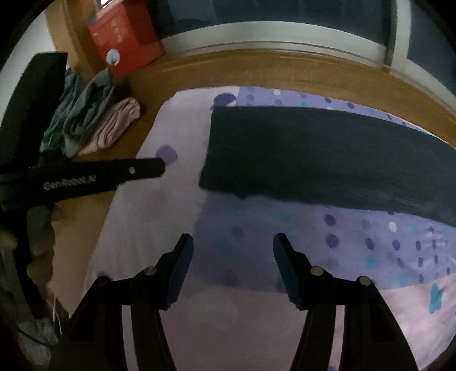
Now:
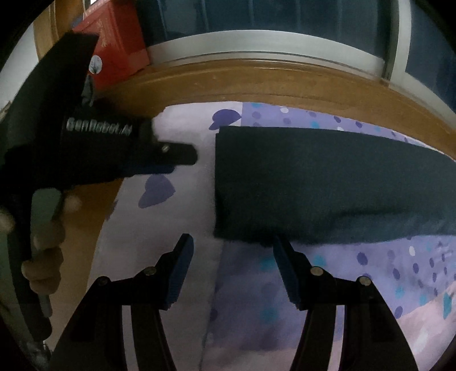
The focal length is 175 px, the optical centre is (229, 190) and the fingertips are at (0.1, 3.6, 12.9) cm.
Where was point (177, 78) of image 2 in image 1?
[186, 67]
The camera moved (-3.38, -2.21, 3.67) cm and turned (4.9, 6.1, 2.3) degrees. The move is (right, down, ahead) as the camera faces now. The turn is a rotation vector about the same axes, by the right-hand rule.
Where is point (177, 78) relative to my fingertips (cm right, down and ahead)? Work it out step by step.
In image 1: (186, 67)
Lens distortion: too large to triangulate
Depth ≈ 20.2 cm
Right of the camera ≈ -7.3 cm
Down from the camera ≈ -15.7 cm
From the fingertips = (right, down, depth) - fingertips = (-7.3, -15.7, 20.2) - (0.1, 3.6, 12.9) = (-7.4, -19.3, 7.3) cm
Between the fingers? no
